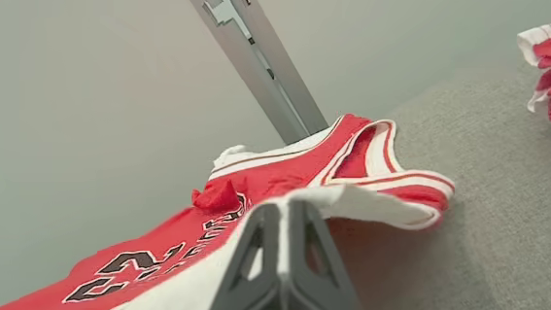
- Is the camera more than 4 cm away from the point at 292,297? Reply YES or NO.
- YES.
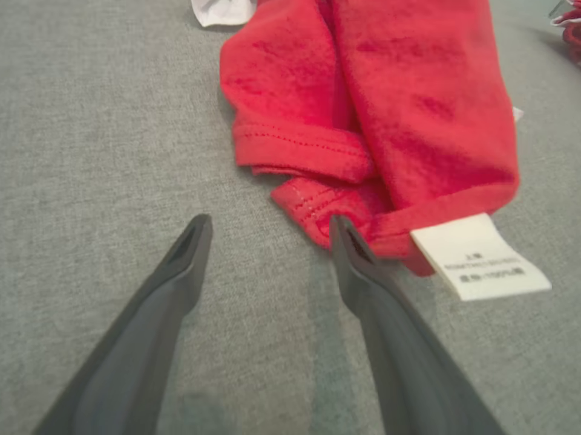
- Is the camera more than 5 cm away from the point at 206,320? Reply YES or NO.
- YES.
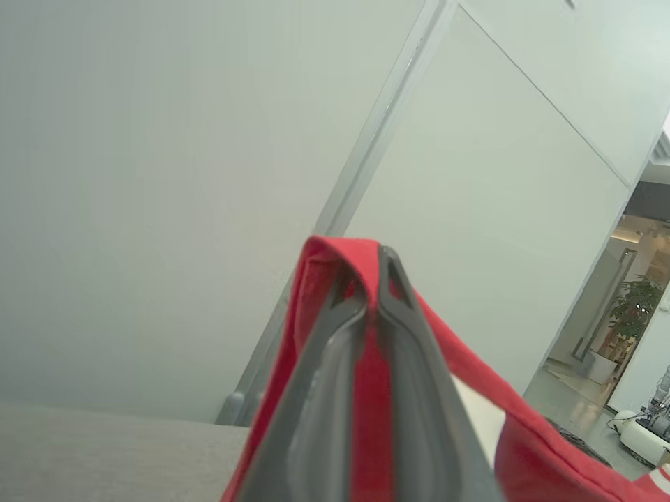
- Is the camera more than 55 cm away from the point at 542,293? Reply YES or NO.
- YES.
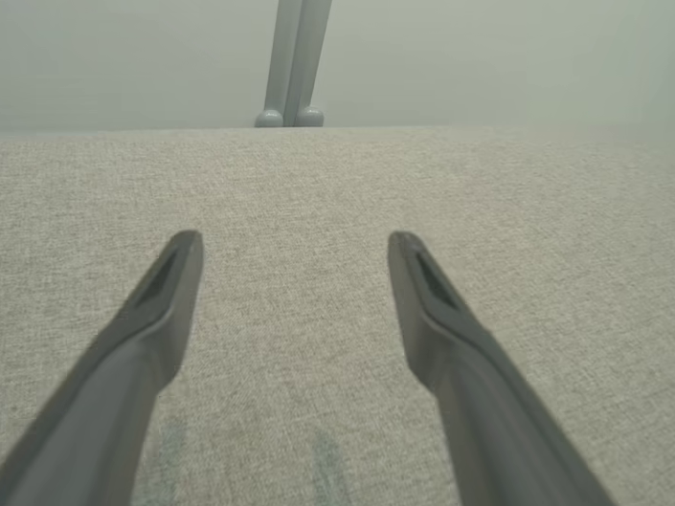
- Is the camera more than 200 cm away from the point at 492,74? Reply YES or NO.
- NO.
